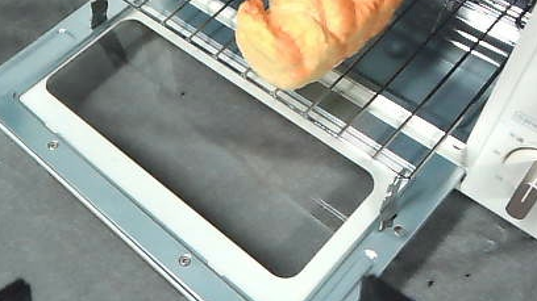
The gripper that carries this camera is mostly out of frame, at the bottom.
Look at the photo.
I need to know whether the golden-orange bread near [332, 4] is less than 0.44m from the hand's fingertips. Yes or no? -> Yes.
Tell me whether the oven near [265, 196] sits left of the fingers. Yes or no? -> No.
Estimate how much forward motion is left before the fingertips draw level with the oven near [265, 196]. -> 259mm forward.
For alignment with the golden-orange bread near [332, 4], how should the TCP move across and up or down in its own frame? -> 73mm right / 32mm up.
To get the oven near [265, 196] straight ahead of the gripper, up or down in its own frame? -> Down.
